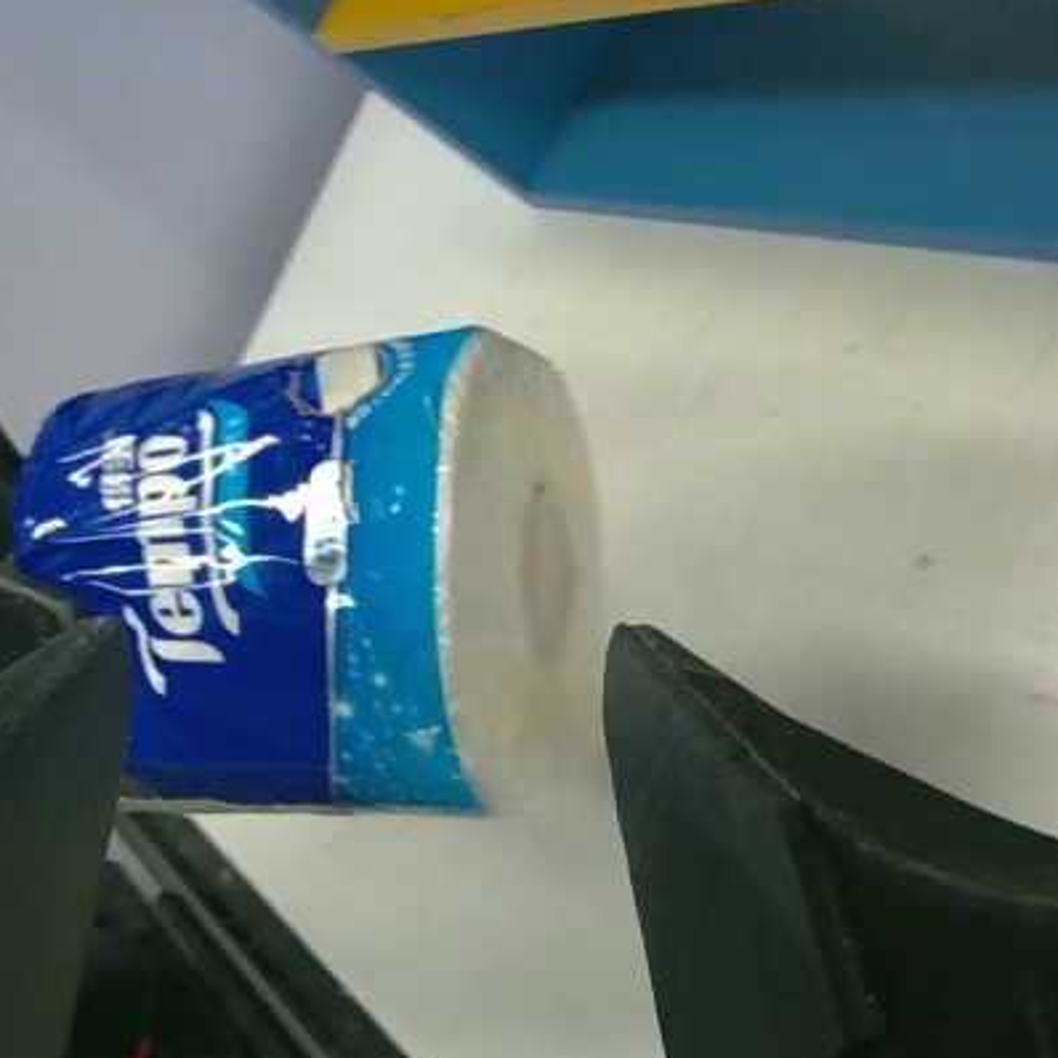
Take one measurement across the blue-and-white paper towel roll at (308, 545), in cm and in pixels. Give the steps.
True size ≈ 9.2 cm
Edge pixels: (279, 364), (350, 807)
Size in pixels = √((350 - 279)² + (807 - 364)²) = 449 px
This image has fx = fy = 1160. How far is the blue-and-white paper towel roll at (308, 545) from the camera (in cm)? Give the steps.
Depth = focal length × true size / size in pixels = 1160 × 9.2 / 449 = 23.8 cm
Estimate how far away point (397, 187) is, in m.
0.710
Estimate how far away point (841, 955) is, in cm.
7.3
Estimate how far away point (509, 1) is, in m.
0.370
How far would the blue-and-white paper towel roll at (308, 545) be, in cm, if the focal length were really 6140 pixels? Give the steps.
Depth = focal length × true size / size in pixels = 6140 × 9.2 / 449 = 125.8 cm
